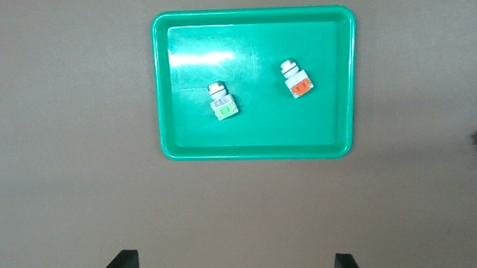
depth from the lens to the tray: 60.4 cm
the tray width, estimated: 33.8 cm
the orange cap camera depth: 55.2 cm
